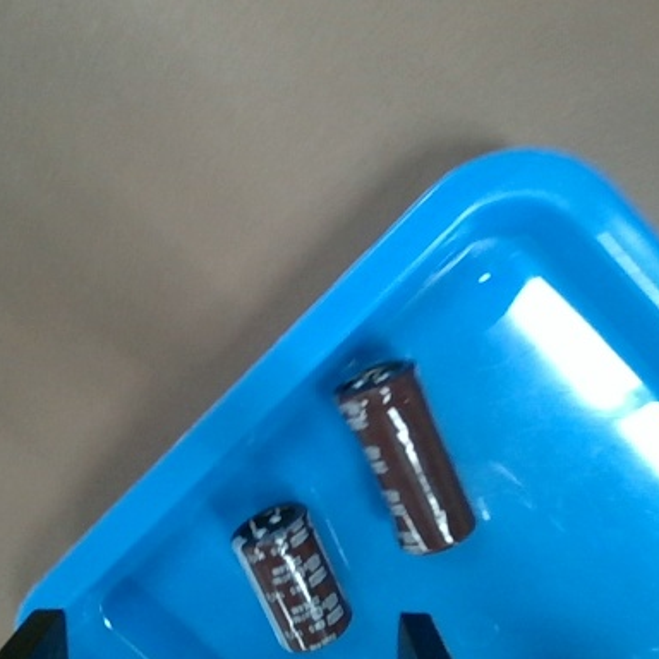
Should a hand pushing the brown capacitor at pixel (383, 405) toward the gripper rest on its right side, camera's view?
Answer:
Yes.
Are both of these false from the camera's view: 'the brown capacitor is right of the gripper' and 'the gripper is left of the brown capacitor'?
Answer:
No.
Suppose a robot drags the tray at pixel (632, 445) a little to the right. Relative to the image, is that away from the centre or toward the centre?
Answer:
Away from the centre.
